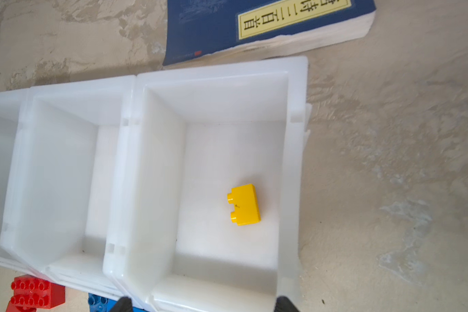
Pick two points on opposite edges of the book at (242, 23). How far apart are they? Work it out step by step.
Real size ≈ 19.3 cm
Edges: (168, 23), (372, 23)
Apparent size = 372 − 168 = 204 px
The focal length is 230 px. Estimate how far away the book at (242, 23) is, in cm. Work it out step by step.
Depth = focal length × real size / apparent size = 230 × 19.3 / 204 = 21.8 cm
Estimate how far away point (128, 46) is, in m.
0.290
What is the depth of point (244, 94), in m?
0.169
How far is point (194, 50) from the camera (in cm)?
23.2
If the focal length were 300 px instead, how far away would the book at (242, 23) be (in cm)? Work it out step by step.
Depth = focal length × real size / apparent size = 300 × 19.3 / 204 = 28.4 cm
